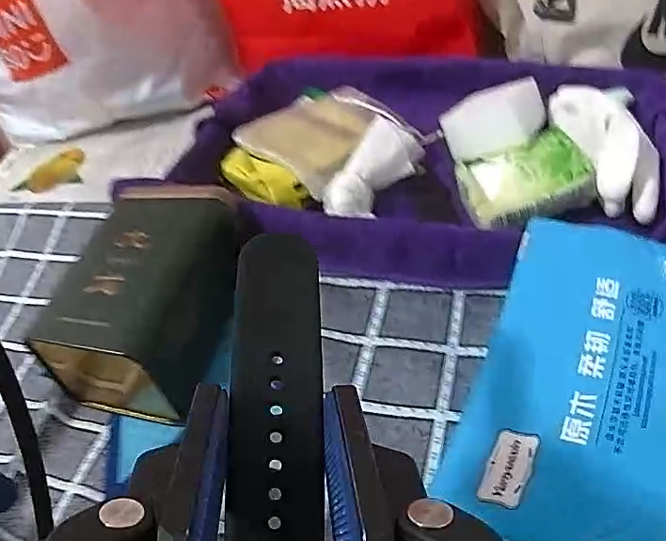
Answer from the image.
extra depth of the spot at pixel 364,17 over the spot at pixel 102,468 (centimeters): 19
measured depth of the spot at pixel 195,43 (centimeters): 51
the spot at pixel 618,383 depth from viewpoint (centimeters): 19
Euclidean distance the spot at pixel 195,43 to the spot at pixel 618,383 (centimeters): 47
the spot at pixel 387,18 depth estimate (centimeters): 45
